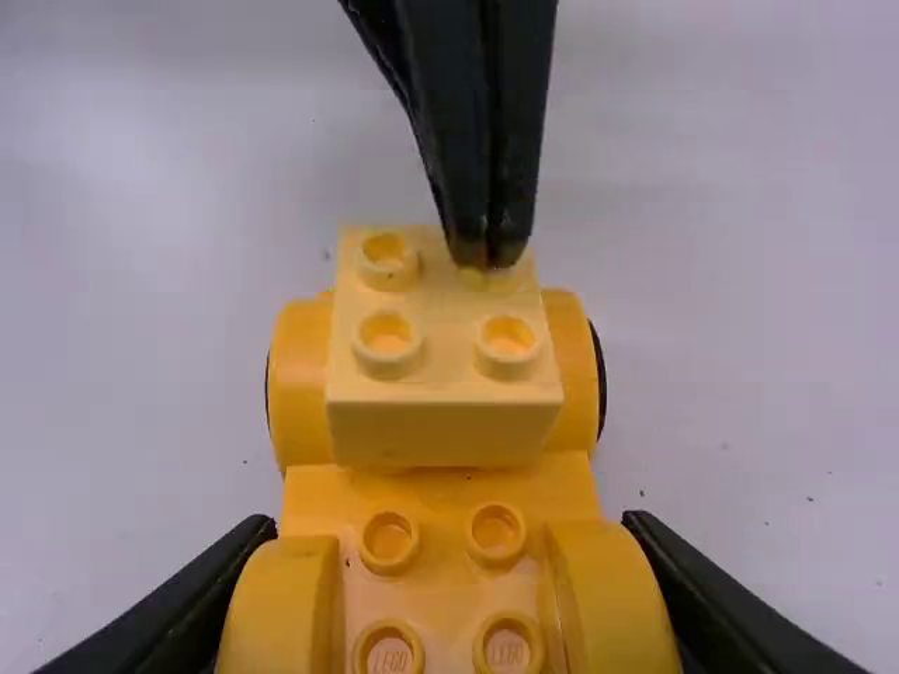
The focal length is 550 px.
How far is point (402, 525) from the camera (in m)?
0.085
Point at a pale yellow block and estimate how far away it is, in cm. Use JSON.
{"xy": [443, 430], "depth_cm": 7.9}
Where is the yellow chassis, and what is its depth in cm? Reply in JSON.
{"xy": [443, 489], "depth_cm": 8.9}
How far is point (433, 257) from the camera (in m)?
0.087
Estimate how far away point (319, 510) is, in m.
0.088
